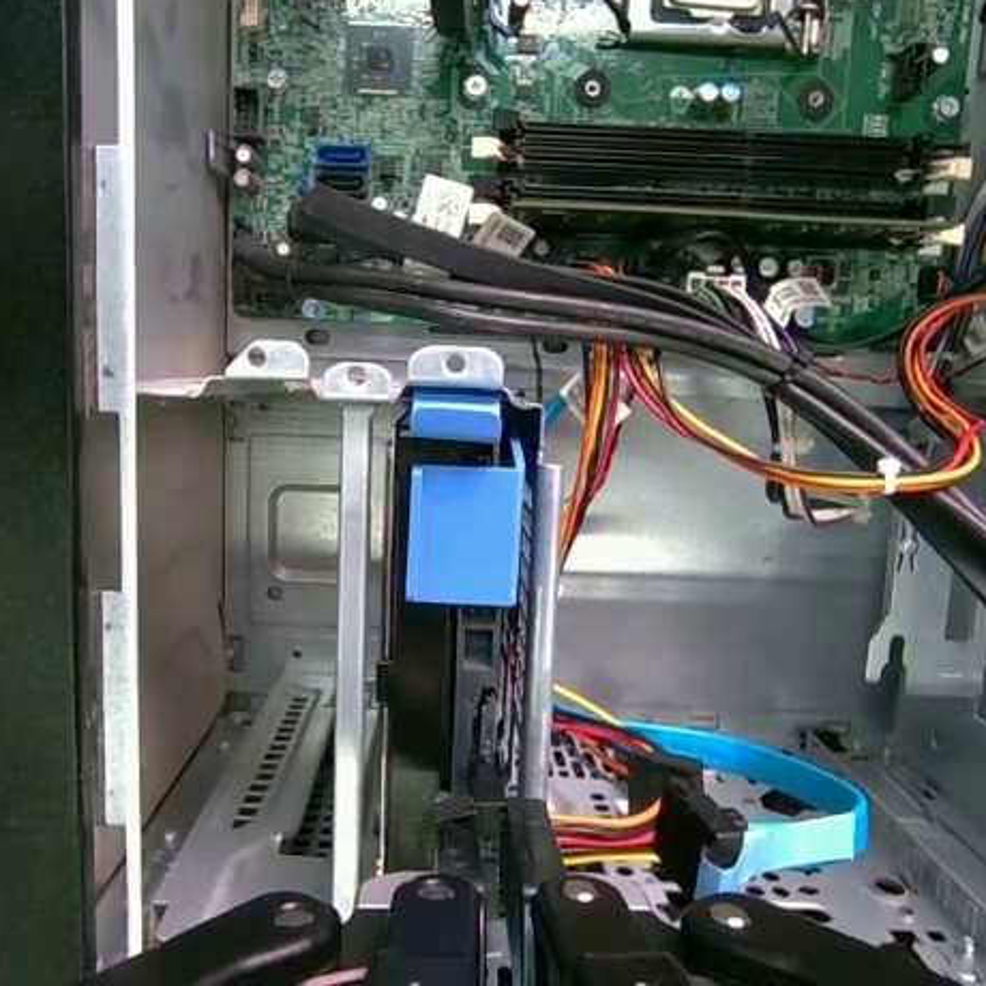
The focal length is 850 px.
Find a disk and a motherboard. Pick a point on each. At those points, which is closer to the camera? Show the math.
Disk: at (461, 663), depth ≈ 16.6 cm
Motherboard: at (719, 86), depth ≈ 28.1 cm
Compare the depths: 16.6 < 28.1
Closer: disk
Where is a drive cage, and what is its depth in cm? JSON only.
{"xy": [344, 371], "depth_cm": 15.5}
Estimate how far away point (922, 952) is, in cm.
20.6
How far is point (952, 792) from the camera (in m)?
0.276
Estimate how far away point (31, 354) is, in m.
0.139
